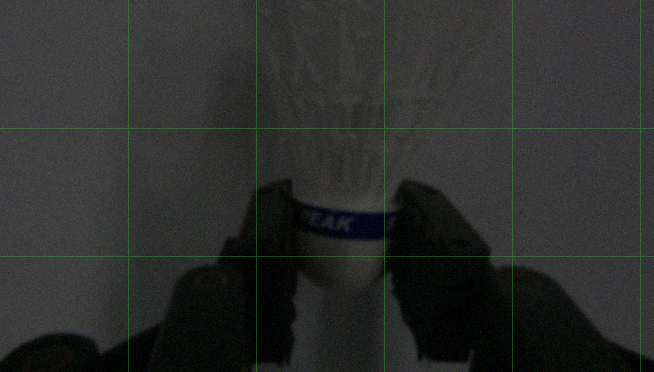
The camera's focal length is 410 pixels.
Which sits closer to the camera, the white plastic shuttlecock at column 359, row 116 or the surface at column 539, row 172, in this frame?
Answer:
the white plastic shuttlecock at column 359, row 116
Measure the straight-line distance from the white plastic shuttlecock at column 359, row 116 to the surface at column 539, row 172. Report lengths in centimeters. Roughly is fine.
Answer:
approximately 8 centimeters
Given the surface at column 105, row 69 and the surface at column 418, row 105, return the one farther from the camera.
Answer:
the surface at column 105, row 69
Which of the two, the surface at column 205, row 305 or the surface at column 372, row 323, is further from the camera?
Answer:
the surface at column 372, row 323
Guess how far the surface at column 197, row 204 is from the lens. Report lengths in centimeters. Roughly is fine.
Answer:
approximately 14 centimeters
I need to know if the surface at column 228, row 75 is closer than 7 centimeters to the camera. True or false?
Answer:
false
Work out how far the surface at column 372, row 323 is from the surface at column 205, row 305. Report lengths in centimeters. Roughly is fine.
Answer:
approximately 8 centimeters
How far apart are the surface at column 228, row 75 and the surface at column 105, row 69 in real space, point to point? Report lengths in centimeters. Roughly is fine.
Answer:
approximately 5 centimeters
